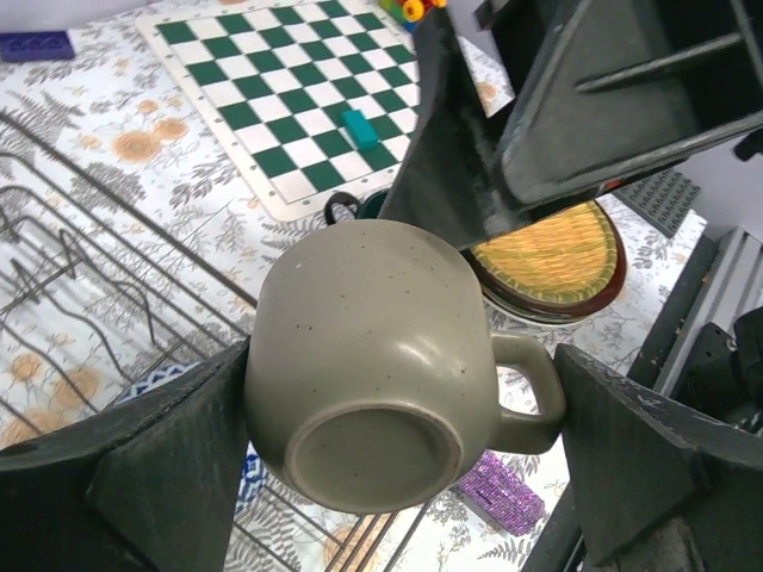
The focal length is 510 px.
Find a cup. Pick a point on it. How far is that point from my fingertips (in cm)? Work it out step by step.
Where the fingertips would meet: at (407, 356), depth ≈ 14.9 cm
Cup: at (376, 414), depth ≈ 10.4 cm
Ahead = object depth - fingertip depth = 10.4 - 14.9 = -4.5 cm
Right of the fingertips ≈ -0.6 cm
Down from the fingertips ≈ 0.6 cm
Straight-line distance = √(ahead² + right² + down²) = √((-4.5)² + (-0.6)² + 0.6²) = 4.6 cm
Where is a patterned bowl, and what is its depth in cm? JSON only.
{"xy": [255, 485], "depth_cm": 35.0}
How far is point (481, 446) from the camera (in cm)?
11.5
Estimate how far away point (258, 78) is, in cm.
60.4
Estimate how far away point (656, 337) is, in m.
0.579
